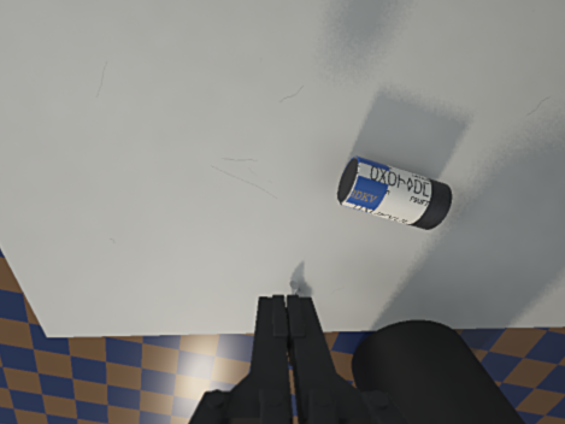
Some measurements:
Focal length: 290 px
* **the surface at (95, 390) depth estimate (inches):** 9.3
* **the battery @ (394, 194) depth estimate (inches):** 5.7
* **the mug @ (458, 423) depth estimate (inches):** 5.6
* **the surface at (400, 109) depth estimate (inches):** 6.1
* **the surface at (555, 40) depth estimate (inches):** 5.7
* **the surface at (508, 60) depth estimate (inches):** 5.8
